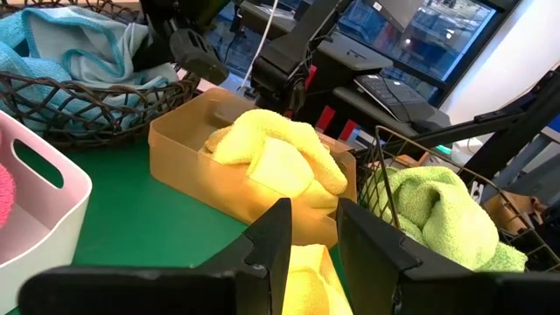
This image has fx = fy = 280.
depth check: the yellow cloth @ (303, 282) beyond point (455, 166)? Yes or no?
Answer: No
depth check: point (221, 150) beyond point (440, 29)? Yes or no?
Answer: No
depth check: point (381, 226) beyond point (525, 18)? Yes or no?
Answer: No
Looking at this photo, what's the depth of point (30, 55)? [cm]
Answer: 26.8 centimeters
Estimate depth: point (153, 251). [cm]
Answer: 26.4 centimeters
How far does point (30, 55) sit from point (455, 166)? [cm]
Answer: 58.4 centimeters
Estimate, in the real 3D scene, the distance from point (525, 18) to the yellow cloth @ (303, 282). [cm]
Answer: 312.1 centimeters
